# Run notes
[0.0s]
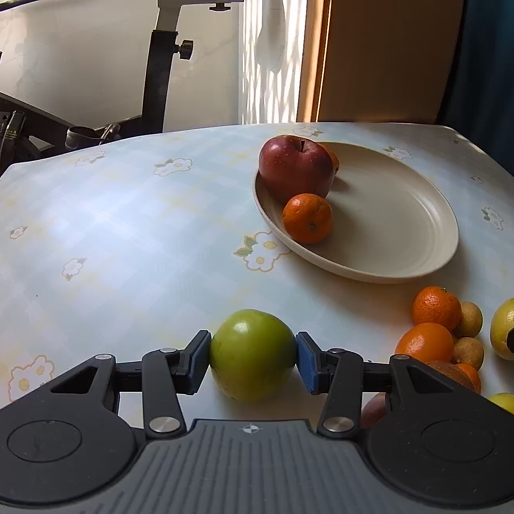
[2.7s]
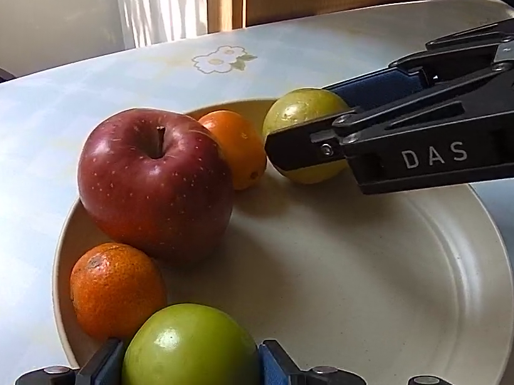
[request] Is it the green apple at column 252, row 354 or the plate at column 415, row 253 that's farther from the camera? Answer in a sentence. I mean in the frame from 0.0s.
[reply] The plate lies farther out.
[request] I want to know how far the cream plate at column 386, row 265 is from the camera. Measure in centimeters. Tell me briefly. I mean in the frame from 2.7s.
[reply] Estimated at 20.0 cm.
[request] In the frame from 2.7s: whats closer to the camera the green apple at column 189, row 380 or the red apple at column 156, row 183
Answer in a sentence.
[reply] It looks like the green apple is nearer.
